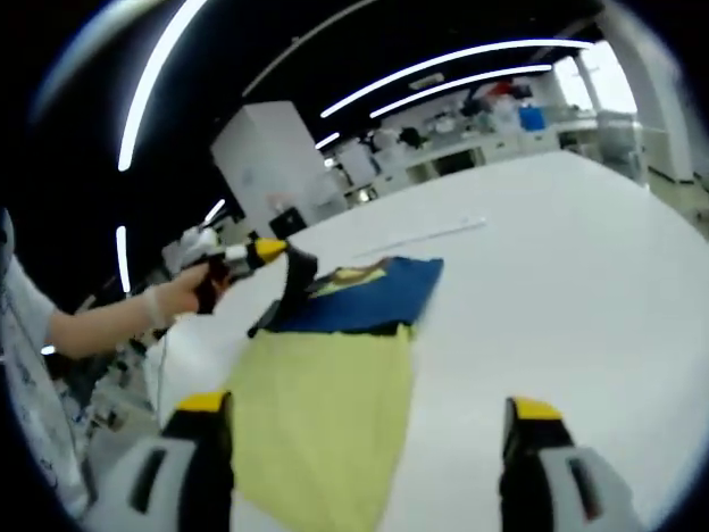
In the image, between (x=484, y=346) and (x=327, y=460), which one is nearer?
(x=327, y=460)

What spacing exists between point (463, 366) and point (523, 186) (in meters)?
0.531

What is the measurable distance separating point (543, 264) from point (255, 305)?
679 mm

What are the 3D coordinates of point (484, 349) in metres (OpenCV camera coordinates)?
(0.123, 0.078, 0.192)

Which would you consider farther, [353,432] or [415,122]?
[415,122]

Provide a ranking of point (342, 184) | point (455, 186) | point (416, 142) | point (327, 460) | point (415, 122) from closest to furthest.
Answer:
point (327, 460), point (455, 186), point (342, 184), point (416, 142), point (415, 122)

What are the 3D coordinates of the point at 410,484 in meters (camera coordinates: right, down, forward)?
(0.039, 0.157, 0.114)

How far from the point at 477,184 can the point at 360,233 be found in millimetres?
406

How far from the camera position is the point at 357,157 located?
2.369m

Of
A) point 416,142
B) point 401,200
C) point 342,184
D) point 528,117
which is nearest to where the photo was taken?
point 401,200

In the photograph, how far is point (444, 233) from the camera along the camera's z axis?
45.0 cm

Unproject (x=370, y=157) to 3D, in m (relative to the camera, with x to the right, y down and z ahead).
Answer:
(0.168, -1.184, 2.398)

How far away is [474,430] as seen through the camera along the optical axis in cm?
13.1

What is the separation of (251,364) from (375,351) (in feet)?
0.785

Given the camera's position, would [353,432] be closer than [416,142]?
Yes

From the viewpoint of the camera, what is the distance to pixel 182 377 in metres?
0.465

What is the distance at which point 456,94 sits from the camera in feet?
15.058

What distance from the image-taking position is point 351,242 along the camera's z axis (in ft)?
2.285

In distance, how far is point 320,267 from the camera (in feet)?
2.078

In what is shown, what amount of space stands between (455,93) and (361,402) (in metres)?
6.885

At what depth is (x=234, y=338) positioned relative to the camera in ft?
1.675

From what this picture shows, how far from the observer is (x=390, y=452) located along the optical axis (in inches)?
5.66

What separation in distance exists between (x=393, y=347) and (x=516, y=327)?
0.441 ft
